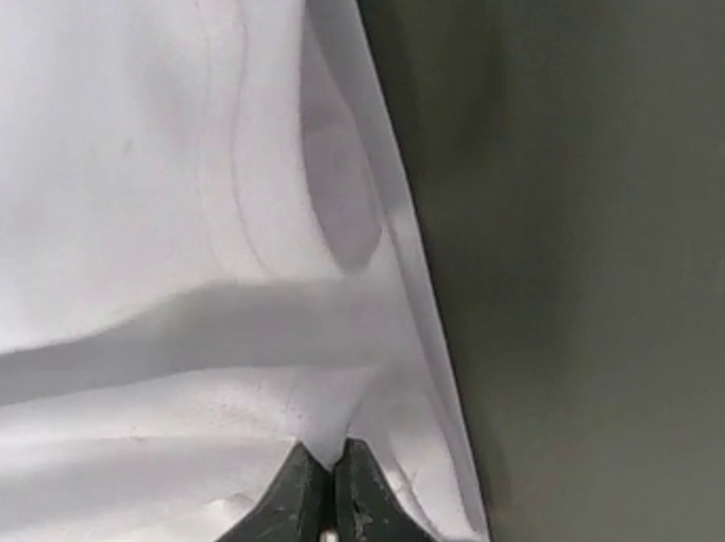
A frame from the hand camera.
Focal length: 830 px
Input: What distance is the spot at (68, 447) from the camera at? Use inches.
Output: It's roughly 7.1 in from the lens.
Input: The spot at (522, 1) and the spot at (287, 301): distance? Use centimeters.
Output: Approximately 6.5 cm.
